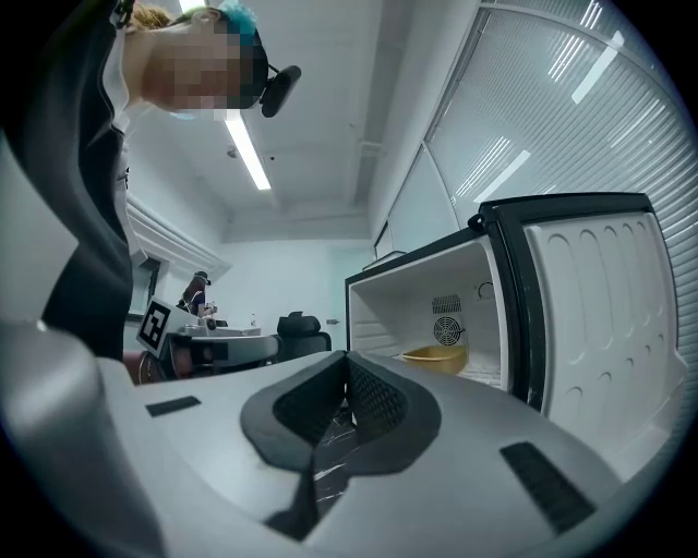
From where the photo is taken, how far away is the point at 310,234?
3.13 meters

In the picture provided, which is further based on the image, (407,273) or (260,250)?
(260,250)

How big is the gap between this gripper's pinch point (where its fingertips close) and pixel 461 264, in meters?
0.29

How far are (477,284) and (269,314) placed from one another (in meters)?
2.90

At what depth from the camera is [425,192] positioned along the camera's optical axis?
1197 millimetres

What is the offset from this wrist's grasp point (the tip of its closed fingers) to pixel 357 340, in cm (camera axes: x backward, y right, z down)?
(-35.8, 2.9, 14.2)

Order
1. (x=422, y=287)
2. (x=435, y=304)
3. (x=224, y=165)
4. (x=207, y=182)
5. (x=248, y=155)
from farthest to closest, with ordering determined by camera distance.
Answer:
(x=207, y=182), (x=224, y=165), (x=248, y=155), (x=422, y=287), (x=435, y=304)

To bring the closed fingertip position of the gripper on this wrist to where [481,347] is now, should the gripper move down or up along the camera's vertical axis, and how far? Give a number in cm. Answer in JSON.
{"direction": "down", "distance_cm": 13.1}

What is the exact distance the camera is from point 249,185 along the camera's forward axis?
2555 mm

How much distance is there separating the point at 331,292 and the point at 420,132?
2.52 metres

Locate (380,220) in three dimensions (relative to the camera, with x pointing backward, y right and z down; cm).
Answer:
(-258.8, 49.4, -87.5)

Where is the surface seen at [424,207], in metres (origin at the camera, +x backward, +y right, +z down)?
(-1.246, 0.623, -0.555)

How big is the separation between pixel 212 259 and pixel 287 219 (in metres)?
1.64

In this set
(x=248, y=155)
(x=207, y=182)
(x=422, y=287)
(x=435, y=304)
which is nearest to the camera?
(x=435, y=304)

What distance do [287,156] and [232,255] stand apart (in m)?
2.10

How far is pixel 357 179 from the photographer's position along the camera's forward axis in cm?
270.4

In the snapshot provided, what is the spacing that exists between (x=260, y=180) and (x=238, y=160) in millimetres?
769

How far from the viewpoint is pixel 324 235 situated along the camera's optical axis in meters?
3.15

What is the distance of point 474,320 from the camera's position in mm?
359

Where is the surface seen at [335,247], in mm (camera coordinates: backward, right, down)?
(-3099, -273, -503)

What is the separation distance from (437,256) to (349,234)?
9.961ft

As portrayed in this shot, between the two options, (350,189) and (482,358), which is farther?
(350,189)

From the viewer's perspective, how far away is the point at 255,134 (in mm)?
1743

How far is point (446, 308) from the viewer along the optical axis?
0.43 m

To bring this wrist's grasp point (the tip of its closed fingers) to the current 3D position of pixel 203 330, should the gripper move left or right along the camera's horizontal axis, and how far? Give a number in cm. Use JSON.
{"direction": "left", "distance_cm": 19.4}

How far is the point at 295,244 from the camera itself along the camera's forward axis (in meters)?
3.04

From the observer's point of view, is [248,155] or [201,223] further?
[201,223]
